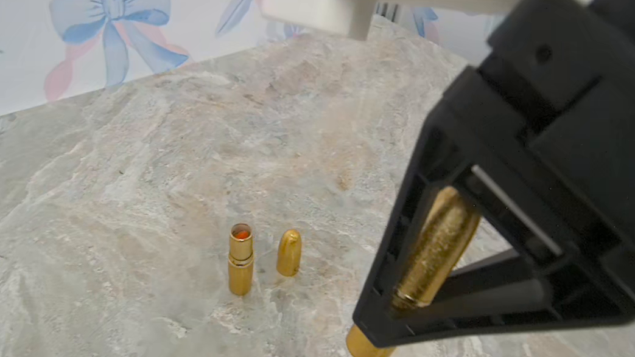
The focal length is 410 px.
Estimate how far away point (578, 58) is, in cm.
7.3
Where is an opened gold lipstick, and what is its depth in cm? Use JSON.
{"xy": [241, 256], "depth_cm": 29.6}
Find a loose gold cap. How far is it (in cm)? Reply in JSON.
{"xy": [288, 253], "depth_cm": 32.9}
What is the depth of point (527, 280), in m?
0.12
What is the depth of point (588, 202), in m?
0.08
